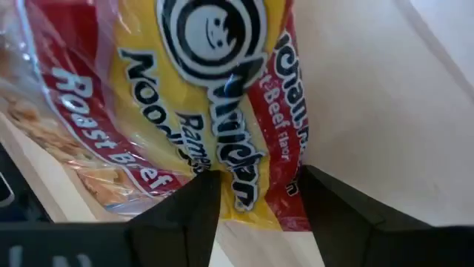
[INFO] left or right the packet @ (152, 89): Left.
